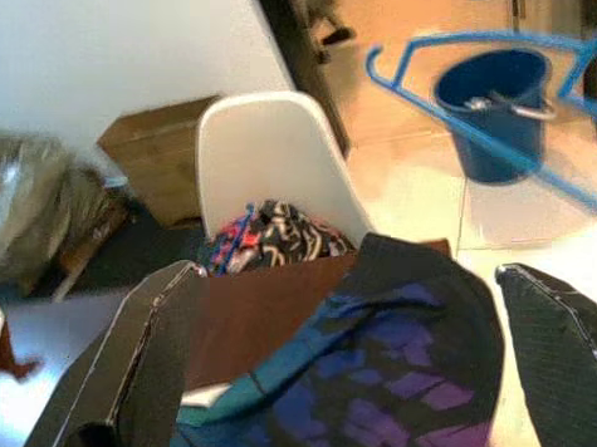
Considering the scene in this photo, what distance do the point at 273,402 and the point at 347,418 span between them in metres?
0.066

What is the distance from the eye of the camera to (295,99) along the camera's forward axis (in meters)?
0.670

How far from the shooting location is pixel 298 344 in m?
0.411

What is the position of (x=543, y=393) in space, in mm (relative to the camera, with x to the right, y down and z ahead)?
(45, 31, 92)

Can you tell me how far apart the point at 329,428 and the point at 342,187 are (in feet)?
1.309

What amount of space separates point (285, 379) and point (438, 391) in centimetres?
11.4

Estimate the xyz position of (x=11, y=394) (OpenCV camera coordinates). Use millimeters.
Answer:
(-284, 170, 519)

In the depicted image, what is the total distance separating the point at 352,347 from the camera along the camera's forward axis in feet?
1.287

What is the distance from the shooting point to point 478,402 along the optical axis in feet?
1.077

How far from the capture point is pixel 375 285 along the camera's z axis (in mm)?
427

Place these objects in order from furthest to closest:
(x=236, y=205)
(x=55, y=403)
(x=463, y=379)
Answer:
1. (x=236, y=205)
2. (x=463, y=379)
3. (x=55, y=403)

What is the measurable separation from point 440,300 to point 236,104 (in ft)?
1.467

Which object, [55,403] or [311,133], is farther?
[311,133]

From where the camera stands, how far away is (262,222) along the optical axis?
0.734 m

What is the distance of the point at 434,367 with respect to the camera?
355 millimetres

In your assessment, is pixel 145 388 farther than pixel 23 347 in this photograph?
No

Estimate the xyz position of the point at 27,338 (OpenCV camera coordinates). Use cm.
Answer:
(-29.8, 12.6, 57.2)

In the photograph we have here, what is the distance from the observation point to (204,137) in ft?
2.535

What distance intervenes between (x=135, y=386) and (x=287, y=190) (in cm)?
67.3

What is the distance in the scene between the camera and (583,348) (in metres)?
0.079

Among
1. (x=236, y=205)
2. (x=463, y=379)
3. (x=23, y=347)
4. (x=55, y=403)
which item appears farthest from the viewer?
(x=236, y=205)

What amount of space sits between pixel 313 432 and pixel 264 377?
73mm

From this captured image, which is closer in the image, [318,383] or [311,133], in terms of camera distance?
[318,383]
